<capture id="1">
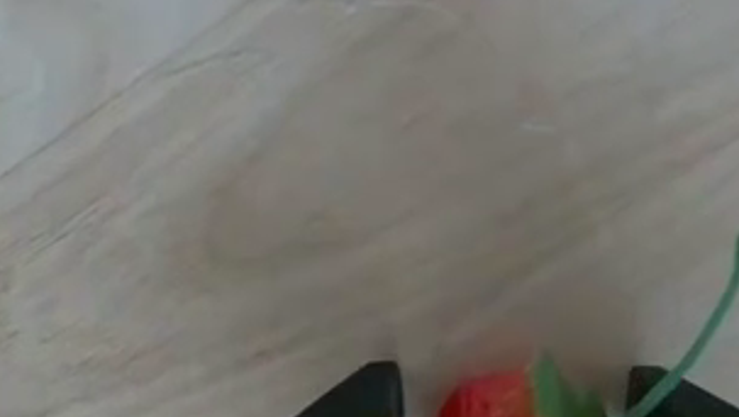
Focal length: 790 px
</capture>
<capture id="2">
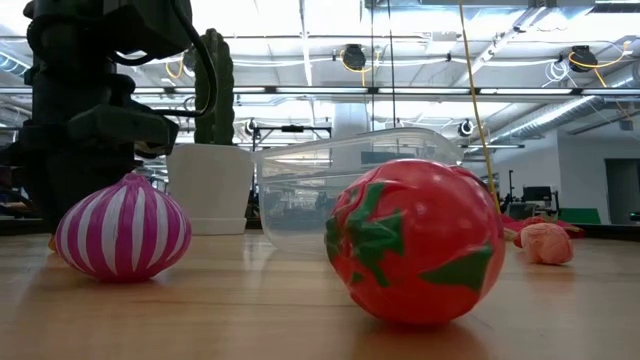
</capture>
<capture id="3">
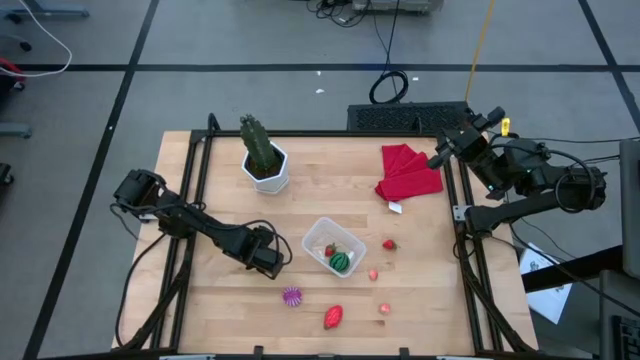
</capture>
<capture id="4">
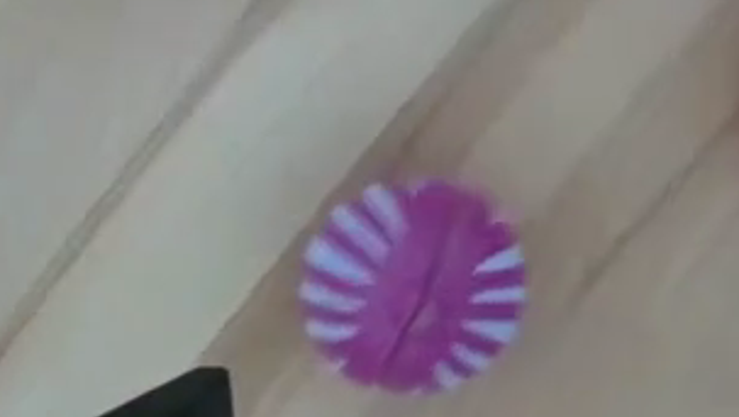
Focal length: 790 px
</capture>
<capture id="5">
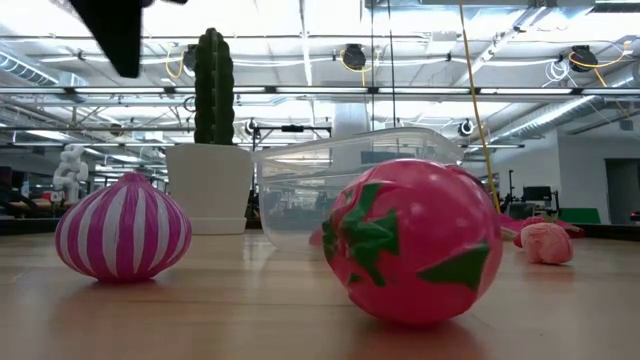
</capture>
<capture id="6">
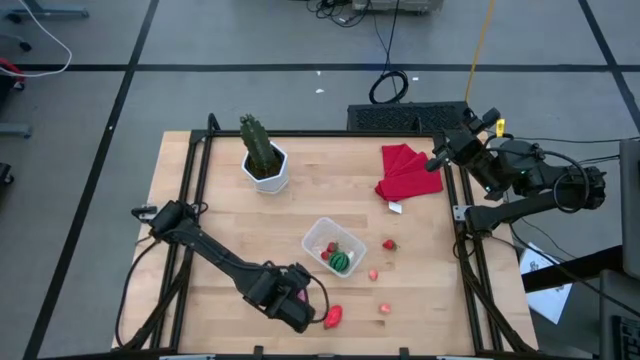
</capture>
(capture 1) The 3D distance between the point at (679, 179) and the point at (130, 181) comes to 3 in.
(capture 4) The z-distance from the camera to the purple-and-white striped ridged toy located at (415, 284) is 7 in.
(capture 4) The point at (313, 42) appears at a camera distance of 8 in.
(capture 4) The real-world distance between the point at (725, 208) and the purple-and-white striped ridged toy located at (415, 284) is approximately 4 in.
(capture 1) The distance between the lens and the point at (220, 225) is 4 in.
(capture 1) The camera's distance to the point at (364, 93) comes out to 4 in.
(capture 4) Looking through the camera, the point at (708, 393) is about 9 in away.
